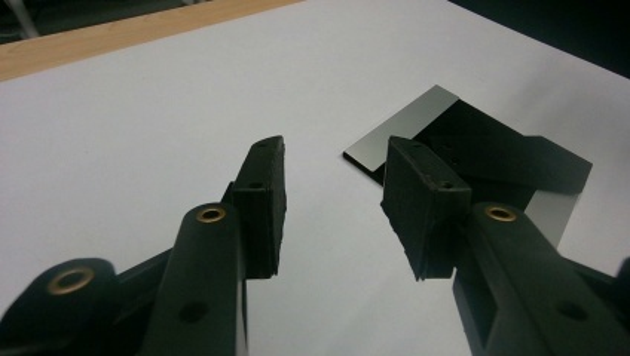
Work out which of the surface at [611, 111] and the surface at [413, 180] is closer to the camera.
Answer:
The surface at [413, 180].
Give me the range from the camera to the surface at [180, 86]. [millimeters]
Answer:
288 millimetres.
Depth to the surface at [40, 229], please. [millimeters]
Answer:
183 millimetres.
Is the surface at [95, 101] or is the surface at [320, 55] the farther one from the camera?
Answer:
The surface at [320, 55].
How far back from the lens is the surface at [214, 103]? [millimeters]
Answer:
279 millimetres.
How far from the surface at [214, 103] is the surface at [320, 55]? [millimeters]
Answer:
143 millimetres.
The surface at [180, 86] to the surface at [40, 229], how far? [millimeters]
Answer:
157 millimetres.
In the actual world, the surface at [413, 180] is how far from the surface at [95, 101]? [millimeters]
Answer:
274 millimetres.
